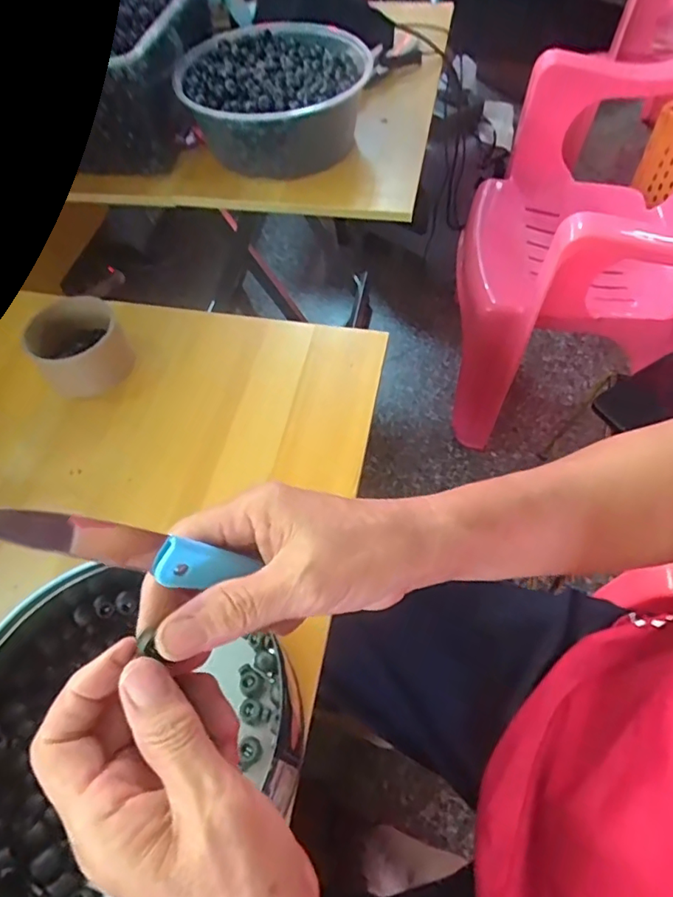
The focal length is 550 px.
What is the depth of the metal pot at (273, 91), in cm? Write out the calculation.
Opposite edges: (173, 75), (370, 75)
Real size ≈ 26.2 cm
Size in the image = 370 - 173 = 197 px
Depth = focal length · real size / size in the image = 550 · 26.2 / 197 = 73.1 cm
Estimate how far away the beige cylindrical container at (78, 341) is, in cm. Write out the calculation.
Opposite edges: (51, 302), (112, 388)
Real size ≈ 9.8 cm
Size in the image = √((112 - 51)² + (388 - 302)²) = 105 px
Depth = focal length · real size / size in the image = 550 · 9.8 / 105 = 51.3 cm
